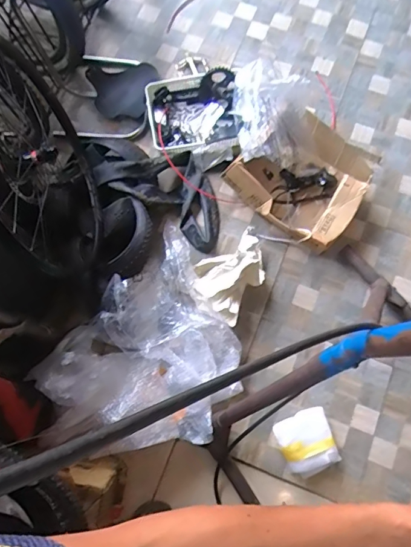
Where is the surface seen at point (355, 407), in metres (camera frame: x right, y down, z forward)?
(0.418, 0.372, 1.214)

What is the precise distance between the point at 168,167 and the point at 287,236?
1.400 ft

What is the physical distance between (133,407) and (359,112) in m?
1.176

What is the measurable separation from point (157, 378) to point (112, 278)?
0.970ft

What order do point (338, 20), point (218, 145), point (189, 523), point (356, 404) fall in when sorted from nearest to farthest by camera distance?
point (189, 523) < point (356, 404) < point (218, 145) < point (338, 20)

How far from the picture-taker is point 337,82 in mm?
1498

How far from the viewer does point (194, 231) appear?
1.338 m

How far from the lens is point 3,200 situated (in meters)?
0.868

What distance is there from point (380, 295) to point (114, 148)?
890 mm

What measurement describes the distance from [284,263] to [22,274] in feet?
2.438

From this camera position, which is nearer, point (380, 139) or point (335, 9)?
point (380, 139)

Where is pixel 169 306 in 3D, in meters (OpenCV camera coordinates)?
(-0.101, 0.094, 1.231)

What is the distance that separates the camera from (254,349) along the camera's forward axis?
126.5cm

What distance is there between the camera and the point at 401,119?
144.2 centimetres

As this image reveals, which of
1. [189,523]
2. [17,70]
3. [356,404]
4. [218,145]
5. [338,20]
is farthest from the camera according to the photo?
[338,20]

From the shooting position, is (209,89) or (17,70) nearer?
(17,70)

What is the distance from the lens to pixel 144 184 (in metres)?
1.298

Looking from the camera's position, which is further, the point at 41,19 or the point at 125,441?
the point at 41,19

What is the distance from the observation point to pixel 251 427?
1109mm

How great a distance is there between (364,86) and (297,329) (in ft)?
2.854

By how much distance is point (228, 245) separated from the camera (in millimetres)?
1349

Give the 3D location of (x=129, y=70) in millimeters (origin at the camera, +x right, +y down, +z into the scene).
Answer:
(-262, -700, 1506)

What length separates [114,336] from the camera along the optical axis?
114.3 centimetres
